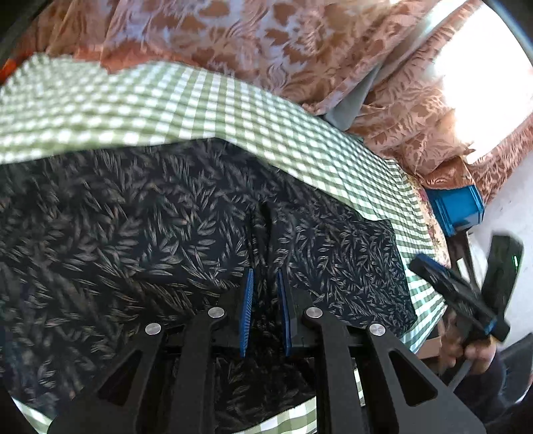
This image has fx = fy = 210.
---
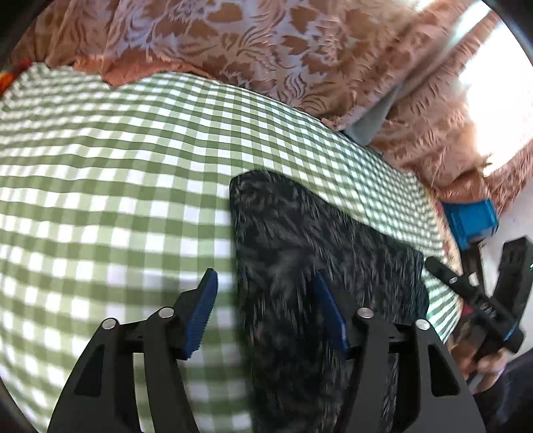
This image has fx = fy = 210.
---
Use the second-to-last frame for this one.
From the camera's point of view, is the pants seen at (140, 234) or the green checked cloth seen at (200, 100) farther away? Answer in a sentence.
Comparing how far the green checked cloth seen at (200, 100) and the pants seen at (140, 234) are from the camera, the farther is the green checked cloth.
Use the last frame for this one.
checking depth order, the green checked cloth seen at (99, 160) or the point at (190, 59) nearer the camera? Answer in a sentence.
Looking at the green checked cloth seen at (99, 160) and the point at (190, 59), what sits nearer the lens is the green checked cloth seen at (99, 160).
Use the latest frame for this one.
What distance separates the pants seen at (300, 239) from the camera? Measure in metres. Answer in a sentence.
The pants seen at (300, 239) have a depth from the camera of 0.156 metres.
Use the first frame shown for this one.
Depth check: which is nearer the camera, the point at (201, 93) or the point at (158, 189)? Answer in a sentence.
Measured from the camera, the closer of the point at (201, 93) and the point at (158, 189) is the point at (158, 189).
